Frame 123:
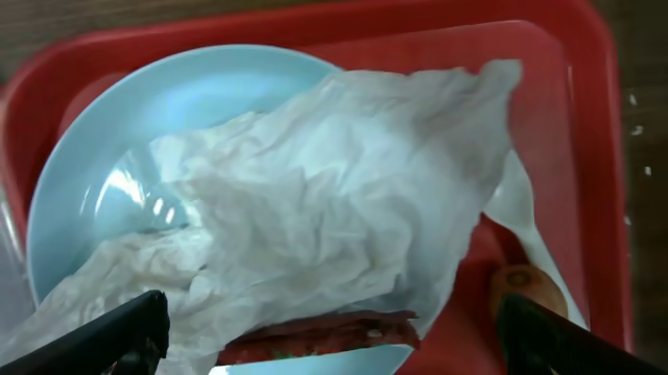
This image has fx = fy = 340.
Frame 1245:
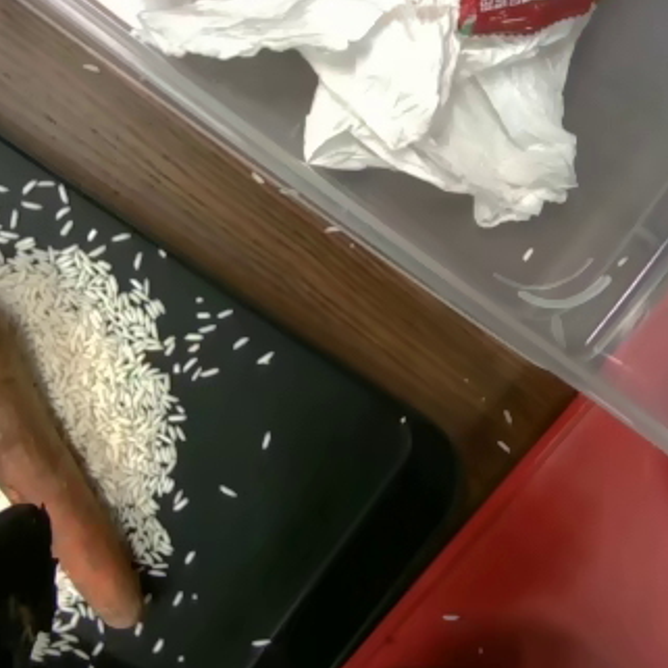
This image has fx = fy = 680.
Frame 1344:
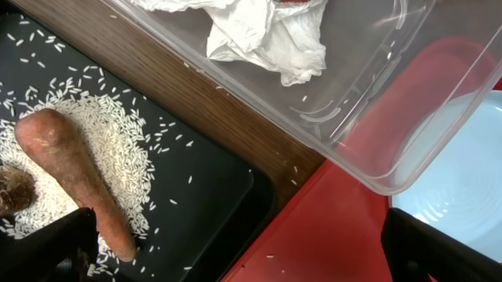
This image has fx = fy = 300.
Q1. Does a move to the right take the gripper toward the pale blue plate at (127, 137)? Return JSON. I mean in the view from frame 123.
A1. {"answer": false}

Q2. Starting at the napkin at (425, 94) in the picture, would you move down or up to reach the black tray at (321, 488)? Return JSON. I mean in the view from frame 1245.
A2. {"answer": "down"}

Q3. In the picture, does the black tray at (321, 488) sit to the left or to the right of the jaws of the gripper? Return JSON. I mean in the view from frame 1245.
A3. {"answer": "left"}

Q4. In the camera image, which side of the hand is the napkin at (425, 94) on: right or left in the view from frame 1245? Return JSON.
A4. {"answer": "right"}

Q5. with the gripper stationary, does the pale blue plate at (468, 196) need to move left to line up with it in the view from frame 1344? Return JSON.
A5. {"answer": true}

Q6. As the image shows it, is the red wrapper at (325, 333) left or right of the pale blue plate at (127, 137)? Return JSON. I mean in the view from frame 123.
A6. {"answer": "right"}

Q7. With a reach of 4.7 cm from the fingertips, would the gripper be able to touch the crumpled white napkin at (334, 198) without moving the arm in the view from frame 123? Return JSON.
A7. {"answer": false}

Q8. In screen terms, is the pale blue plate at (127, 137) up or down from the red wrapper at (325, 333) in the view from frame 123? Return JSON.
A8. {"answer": "up"}

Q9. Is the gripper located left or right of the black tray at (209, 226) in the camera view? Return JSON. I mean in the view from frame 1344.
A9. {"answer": "right"}

